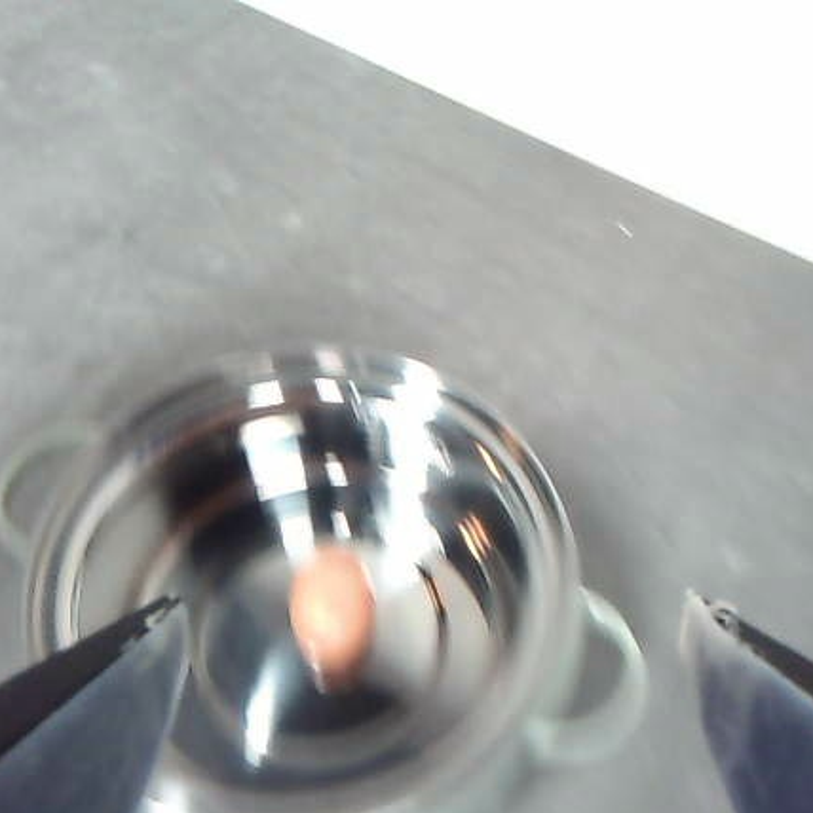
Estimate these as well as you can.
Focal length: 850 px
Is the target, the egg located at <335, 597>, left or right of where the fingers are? Left.
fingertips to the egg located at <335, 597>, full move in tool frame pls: Left 54 millimetres / down 135 millimetres / forward 233 millimetres.
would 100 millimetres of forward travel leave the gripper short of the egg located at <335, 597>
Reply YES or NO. YES.
